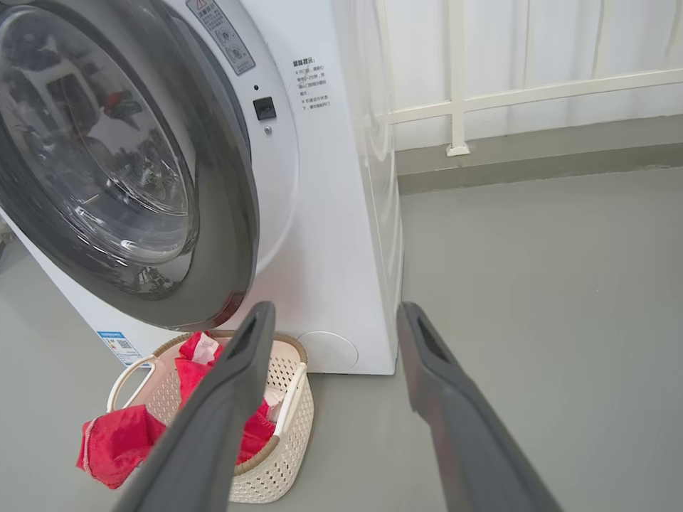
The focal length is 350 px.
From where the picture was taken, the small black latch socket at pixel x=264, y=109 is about 16.1 inches away.
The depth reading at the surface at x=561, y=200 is 41.5 inches.
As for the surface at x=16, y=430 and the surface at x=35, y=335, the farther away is the surface at x=35, y=335.
